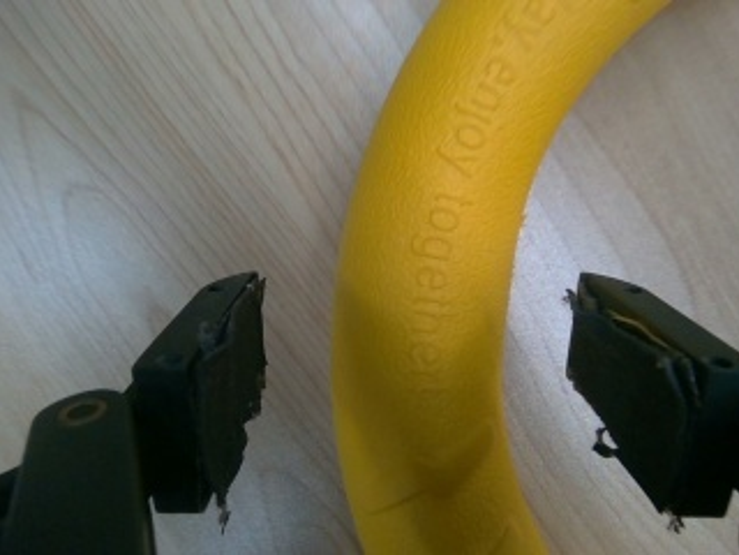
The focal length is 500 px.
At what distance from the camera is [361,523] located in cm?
10.9

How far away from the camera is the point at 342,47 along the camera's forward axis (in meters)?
0.140

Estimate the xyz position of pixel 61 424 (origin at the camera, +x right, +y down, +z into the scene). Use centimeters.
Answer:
(-3.9, 1.9, 6.3)

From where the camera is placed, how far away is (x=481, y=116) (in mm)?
100

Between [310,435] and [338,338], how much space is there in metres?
0.047

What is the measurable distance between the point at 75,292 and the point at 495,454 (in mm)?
124

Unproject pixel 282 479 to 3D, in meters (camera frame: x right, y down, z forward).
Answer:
(-0.025, 0.059, 0.146)

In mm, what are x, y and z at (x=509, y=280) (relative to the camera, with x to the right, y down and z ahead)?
(31, 1, 110)

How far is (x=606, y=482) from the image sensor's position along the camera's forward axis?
0.142m

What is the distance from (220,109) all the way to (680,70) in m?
0.128

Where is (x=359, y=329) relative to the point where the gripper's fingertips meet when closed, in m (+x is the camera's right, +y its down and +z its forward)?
(-0.012, 0.005, -0.006)

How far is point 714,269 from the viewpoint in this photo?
13.8cm

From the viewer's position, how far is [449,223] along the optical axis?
101 mm

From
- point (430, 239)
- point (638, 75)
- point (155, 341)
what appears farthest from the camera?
point (638, 75)

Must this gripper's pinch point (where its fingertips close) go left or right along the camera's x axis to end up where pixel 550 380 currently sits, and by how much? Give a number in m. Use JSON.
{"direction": "right", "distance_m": 0.041}

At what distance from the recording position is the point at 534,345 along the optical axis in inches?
5.55

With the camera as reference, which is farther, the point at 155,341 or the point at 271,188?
the point at 271,188

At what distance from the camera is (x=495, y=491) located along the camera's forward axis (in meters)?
0.105

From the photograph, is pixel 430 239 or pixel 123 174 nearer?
pixel 430 239

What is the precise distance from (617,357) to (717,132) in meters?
0.094

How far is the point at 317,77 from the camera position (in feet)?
0.463

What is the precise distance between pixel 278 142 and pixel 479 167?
6.5cm

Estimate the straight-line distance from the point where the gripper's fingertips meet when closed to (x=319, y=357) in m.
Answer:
0.043

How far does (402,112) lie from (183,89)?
0.073 metres

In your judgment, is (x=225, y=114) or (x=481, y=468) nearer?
(x=481, y=468)

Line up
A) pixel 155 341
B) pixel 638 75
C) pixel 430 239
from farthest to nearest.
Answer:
pixel 638 75 → pixel 430 239 → pixel 155 341

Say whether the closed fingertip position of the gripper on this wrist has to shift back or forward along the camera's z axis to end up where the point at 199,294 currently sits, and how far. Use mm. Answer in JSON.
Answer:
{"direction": "back", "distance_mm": 22}
